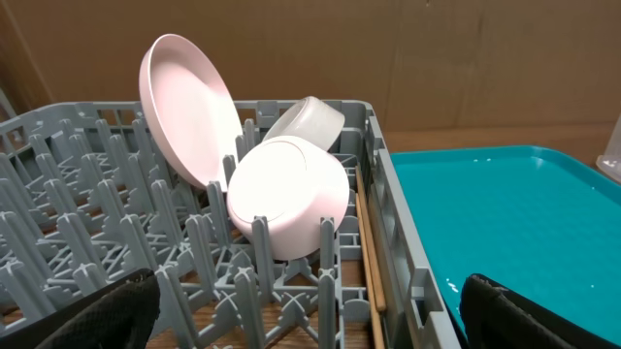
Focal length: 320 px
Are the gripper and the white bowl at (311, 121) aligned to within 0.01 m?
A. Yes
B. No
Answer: B
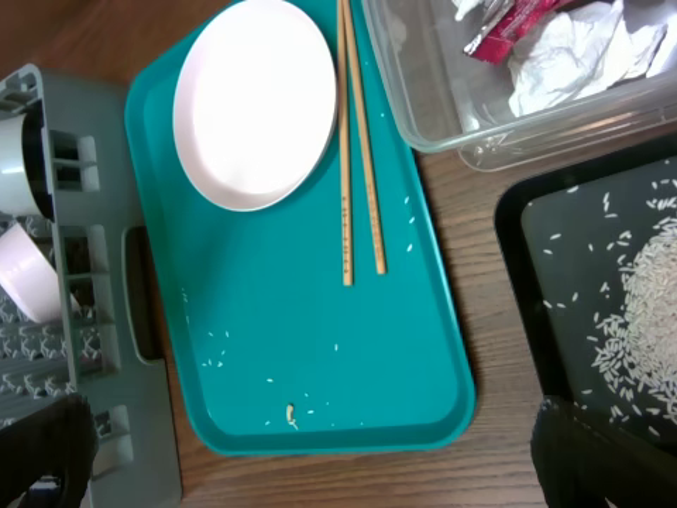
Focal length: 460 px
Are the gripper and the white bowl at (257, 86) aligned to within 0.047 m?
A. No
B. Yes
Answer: A
